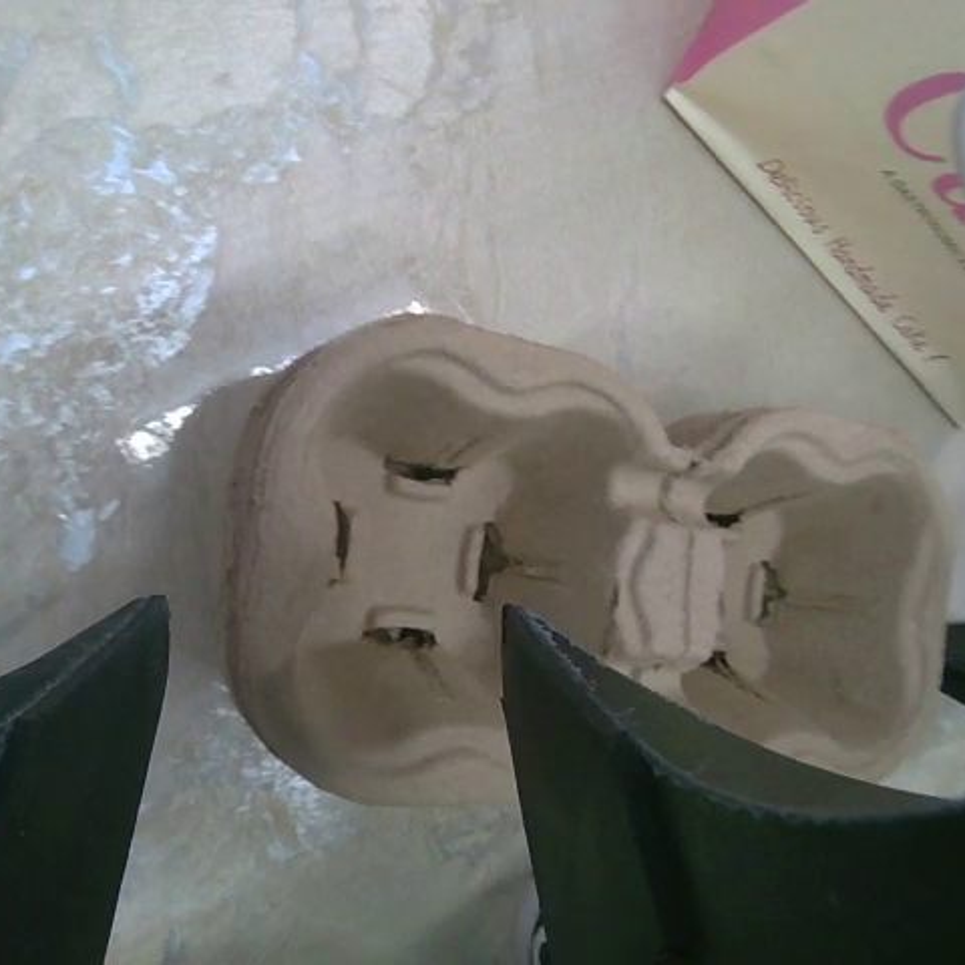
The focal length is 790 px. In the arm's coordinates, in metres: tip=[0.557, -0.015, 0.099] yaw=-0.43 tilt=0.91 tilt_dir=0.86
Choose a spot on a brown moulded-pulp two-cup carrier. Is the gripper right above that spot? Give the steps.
Brown moulded-pulp two-cup carrier: pixel (439, 471)
Spot straight below the gripper: (319, 612)
Offset right in the image ≈ 0.047 m
Offset up in the image ≈ 0.032 m
Image right, in the arm's axes = (cos(yaw), sin(yaw)) = (cos(-0.43), sin(-0.43)) = (0.909, -0.417)
Image up, in the arm's axes = (-sin(yaw), cos(yaw)) = (0.417, 0.909)
Move = offset right × image right + offset up × image up = 0.047 × (0.909, -0.417) + 0.032 × (0.417, 0.909) = (0.056, 0.009) m
Goal = tip + move = (0.557, -0.015) + (0.056, 0.009) = (0.613, -0.006) m
Distance to move = √(0.056² + 0.009²) = 0.057 m
Lined up (within 0.02 m)? 0.057 ≥ 0.02, so no
